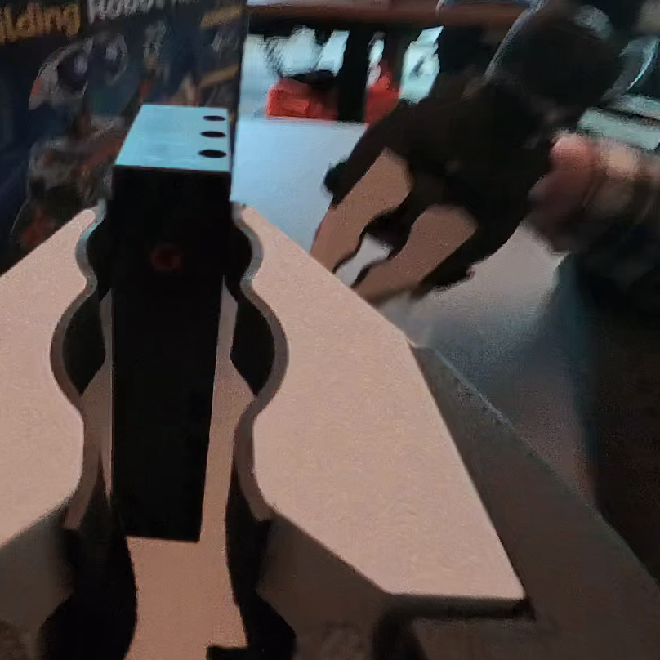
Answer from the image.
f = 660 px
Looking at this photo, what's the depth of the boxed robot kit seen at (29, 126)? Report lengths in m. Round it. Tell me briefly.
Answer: In camera coordinates, the boxed robot kit seen at (29, 126) has a depth of 0.39 m.
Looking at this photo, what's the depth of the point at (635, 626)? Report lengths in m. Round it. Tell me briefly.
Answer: In camera coordinates, the point at (635, 626) has a depth of 0.07 m.
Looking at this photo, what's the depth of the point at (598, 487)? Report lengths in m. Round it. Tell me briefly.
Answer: In camera coordinates, the point at (598, 487) has a depth of 0.38 m.
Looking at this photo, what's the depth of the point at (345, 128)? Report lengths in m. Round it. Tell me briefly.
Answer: In camera coordinates, the point at (345, 128) has a depth of 0.78 m.
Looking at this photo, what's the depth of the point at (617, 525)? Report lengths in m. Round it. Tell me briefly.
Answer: In camera coordinates, the point at (617, 525) has a depth of 0.35 m.
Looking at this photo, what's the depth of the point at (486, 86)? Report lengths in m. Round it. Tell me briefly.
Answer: In camera coordinates, the point at (486, 86) has a depth of 0.36 m.
